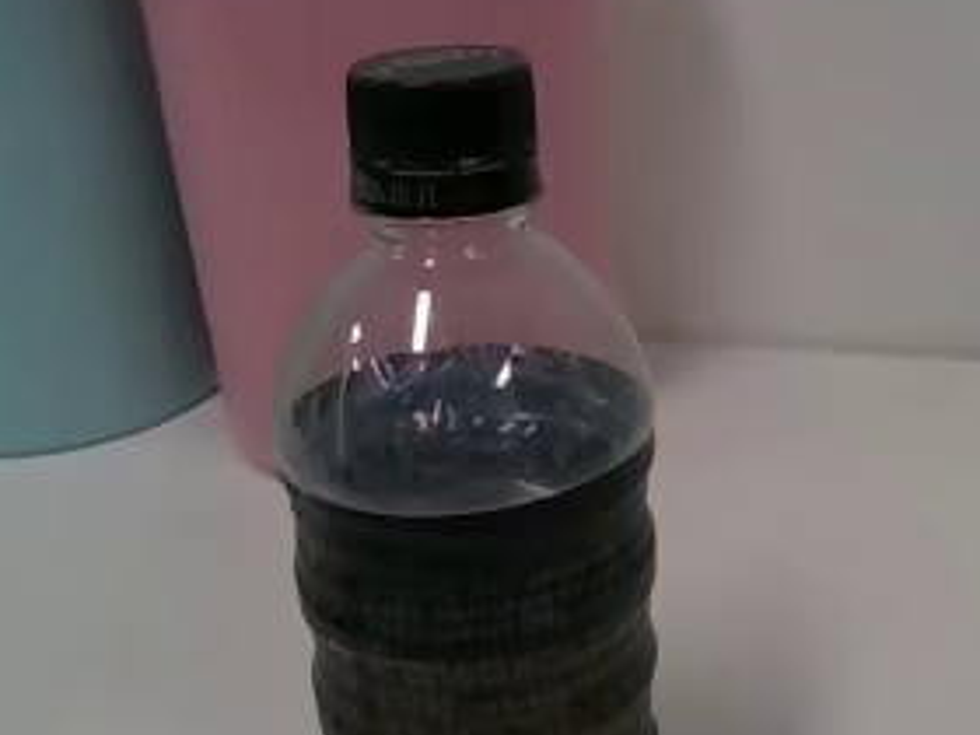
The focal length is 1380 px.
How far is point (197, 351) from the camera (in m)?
0.541
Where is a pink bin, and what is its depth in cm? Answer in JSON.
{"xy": [411, 12], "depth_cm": 39.3}
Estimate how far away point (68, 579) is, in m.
0.439
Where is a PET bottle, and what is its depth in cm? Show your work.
Position in the image: (470, 572)
Edges: (297, 530), (653, 522)
Size in pixels = √((653 − 297)² + (530 − 522)²) = 356 px
Physical size ≈ 6.4 cm
Depth = focal length × physical size / size in pixels = 1380 × 6.4 / 356 = 24.8 cm
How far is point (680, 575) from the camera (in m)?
0.421
